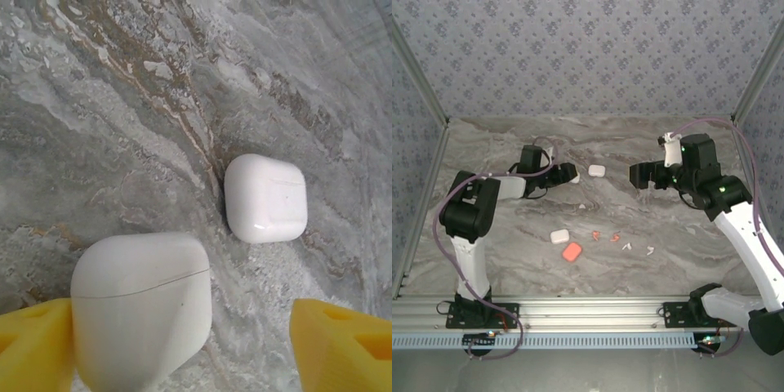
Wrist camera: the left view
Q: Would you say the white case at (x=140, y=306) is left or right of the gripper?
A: Left
